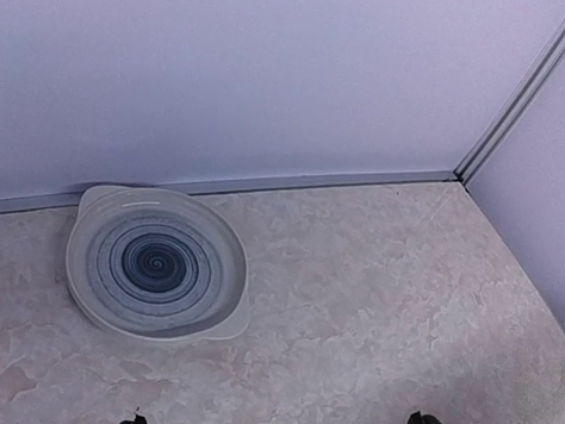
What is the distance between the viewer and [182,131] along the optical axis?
0.47m

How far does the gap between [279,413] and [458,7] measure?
53.6 centimetres

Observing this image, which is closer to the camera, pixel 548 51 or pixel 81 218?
pixel 81 218

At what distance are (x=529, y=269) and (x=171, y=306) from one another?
2.286 ft

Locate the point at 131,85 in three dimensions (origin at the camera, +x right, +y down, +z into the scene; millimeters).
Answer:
(-152, -130, 397)

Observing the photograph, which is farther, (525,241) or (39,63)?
(525,241)

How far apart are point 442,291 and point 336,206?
0.19 m

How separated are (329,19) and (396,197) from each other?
326mm

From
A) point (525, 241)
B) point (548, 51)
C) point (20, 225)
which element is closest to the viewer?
point (20, 225)

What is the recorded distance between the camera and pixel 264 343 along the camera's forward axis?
1.329 ft

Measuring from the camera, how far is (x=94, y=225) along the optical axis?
0.41m

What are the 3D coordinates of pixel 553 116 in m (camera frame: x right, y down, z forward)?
(0.509, -0.185, 0.667)

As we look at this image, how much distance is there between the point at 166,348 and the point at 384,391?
0.762ft

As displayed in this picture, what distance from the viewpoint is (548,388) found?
498 mm

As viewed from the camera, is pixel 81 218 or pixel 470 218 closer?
pixel 81 218

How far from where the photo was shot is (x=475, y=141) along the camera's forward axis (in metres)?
0.78

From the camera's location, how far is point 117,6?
0.33 m

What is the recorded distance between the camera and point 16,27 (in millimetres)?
292

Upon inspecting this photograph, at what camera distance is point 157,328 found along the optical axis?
365 mm

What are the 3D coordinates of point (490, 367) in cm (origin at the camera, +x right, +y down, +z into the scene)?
(27.9, 20.4, 48.9)

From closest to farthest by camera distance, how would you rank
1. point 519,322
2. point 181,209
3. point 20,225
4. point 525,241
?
point 20,225 < point 181,209 < point 519,322 < point 525,241

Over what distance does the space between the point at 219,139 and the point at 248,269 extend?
0.17 meters

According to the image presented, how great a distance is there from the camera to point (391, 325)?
481mm
